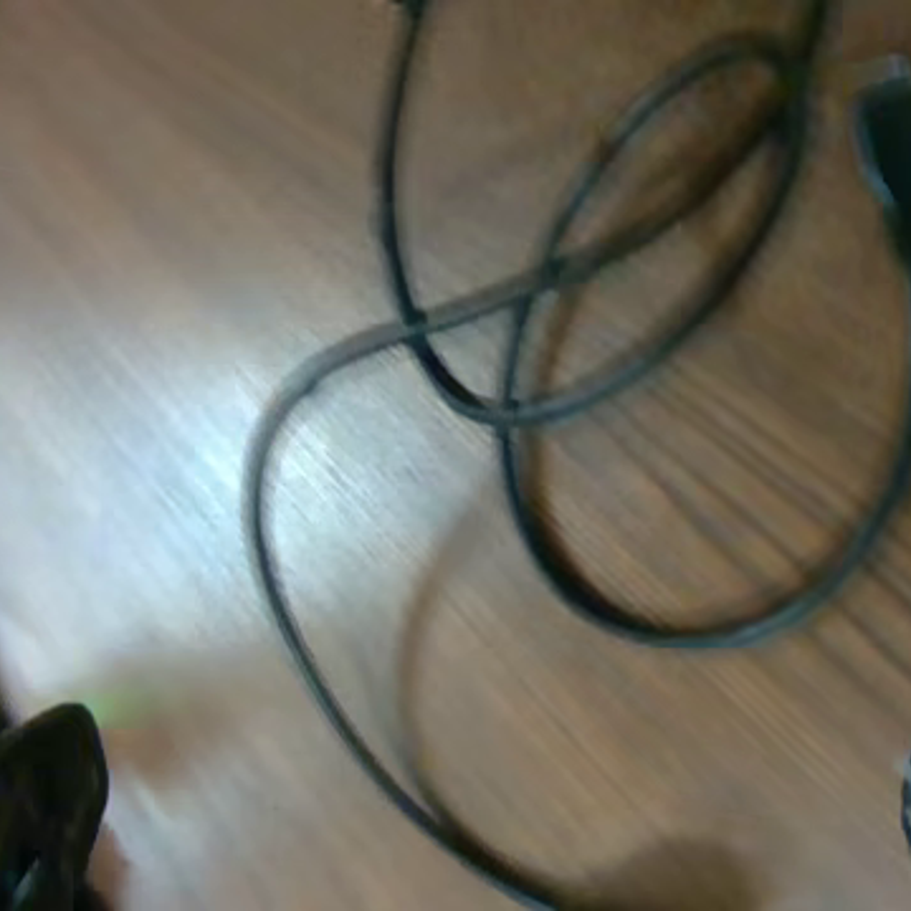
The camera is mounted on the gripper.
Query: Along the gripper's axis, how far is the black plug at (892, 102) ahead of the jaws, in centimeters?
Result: 13.2 cm.
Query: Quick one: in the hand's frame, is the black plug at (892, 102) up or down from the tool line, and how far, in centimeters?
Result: Up 6.7 cm.
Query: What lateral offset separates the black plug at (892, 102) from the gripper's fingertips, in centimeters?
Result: Right 8.6 cm.
